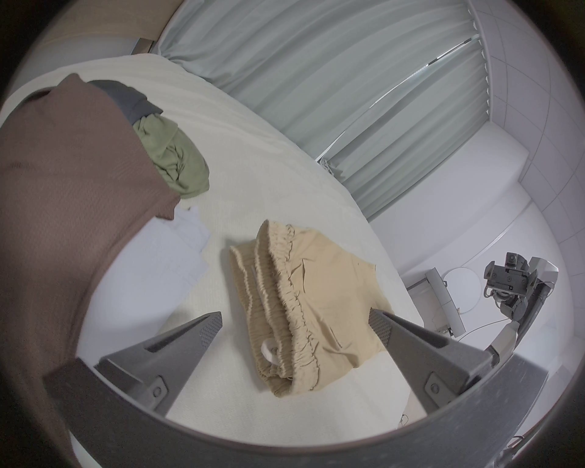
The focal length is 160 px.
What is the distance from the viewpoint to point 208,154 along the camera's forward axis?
0.802 ft

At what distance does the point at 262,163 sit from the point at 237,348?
1.290 ft

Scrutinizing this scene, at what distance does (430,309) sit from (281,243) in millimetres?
2823

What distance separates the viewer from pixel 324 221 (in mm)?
452

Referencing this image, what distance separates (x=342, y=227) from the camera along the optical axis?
0.55m

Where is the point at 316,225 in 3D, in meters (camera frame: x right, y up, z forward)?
(0.060, 0.022, 0.391)

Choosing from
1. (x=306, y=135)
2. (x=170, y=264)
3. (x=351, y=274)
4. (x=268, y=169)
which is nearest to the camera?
(x=170, y=264)

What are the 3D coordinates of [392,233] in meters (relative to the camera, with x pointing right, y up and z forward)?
(1.367, 0.006, 1.945)

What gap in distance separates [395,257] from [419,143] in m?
1.46

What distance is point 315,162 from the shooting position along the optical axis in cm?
121.2

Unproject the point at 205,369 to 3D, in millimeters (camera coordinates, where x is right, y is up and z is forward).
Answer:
(-66, -103, 87)

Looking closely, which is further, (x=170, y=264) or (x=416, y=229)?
(x=416, y=229)

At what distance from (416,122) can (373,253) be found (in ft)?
4.69

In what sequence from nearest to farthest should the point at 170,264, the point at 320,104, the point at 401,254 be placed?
the point at 170,264 < the point at 320,104 < the point at 401,254

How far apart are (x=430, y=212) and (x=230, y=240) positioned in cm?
239.0

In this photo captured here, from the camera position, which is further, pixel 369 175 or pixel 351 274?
pixel 369 175

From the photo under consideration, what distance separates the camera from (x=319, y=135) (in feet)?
3.70

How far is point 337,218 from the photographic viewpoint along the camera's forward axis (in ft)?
1.86

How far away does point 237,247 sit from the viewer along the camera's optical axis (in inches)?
6.24

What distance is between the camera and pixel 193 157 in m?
0.17

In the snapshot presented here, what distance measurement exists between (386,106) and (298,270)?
1514mm

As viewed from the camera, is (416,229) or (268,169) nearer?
(268,169)

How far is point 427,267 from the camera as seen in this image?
1.79 m
